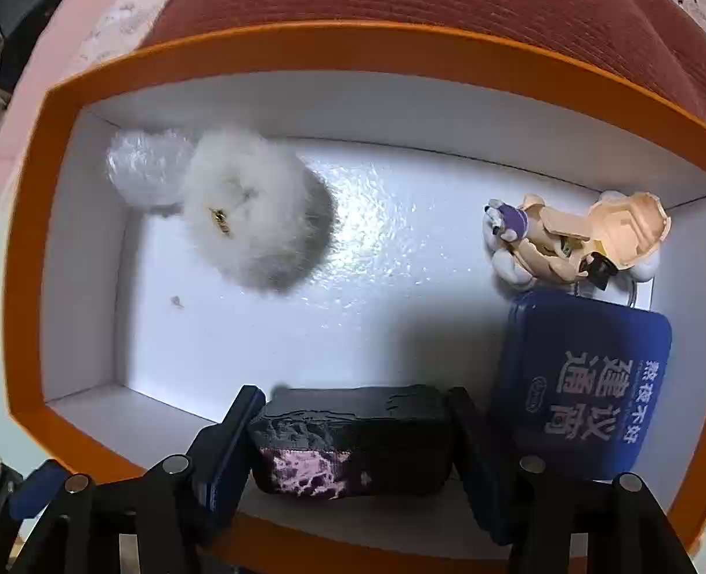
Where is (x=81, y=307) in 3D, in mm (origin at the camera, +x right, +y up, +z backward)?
(-122, -8, -127)

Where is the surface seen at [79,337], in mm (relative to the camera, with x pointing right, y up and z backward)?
(-124, -21, -126)

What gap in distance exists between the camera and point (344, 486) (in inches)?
3.48

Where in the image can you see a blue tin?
(584, 385)

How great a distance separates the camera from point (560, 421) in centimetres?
9.3

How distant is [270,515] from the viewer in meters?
0.089

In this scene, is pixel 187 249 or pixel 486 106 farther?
pixel 187 249

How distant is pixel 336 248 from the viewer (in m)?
0.131

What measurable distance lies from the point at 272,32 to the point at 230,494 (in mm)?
118

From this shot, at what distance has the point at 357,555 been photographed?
0.254ft

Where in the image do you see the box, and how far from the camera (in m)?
(352, 40), 0.075 m

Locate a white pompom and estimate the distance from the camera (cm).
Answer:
[258,223], 11.4 cm

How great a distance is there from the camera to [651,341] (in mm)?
87

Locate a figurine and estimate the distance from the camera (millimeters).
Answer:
(572, 240), 95 millimeters

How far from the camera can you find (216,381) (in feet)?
0.454

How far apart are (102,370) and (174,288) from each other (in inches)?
2.38

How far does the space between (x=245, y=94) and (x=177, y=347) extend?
0.350 ft

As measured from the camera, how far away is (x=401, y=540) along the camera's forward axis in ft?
0.274

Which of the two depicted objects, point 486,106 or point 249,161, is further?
point 249,161

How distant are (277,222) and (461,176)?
0.068 metres

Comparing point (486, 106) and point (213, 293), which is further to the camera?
point (213, 293)
